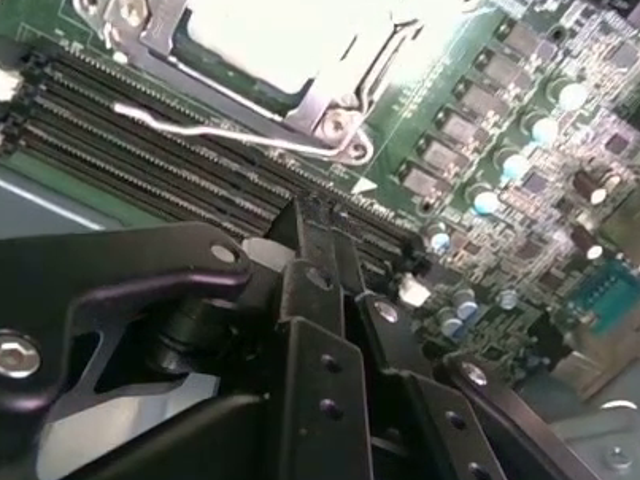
| distance from camera to the point at [189, 361] (cm) | 10.7 |
| the point at [516, 196] to the point at [189, 361] straight line (cm) | 15.1 |
| depth of the point at [302, 274] (cm) | 11.9 |
| the point at [72, 285] vs the point at [483, 347] closest | point at [72, 285] |
